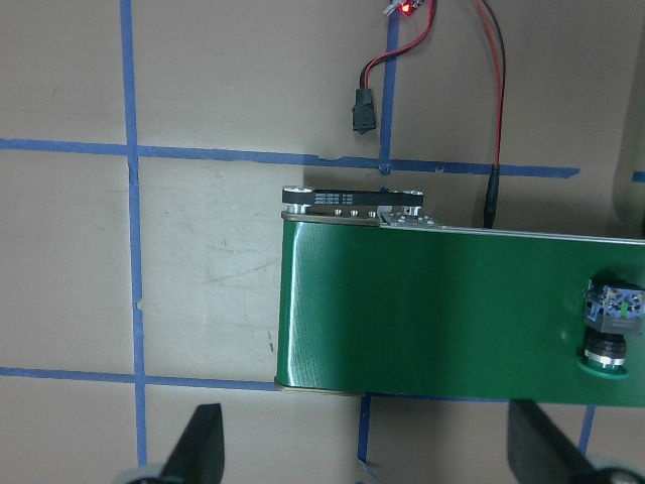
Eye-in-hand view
[INFO] pixel [624, 229] depth value: 455 millimetres
[INFO] distance from camera to pixel [78, 253]: 465 millimetres
[INFO] measured depth of pixel [630, 213]: 451 millimetres
[INFO] more remote of pixel [96, 432] and pixel [594, 157]: pixel [96, 432]
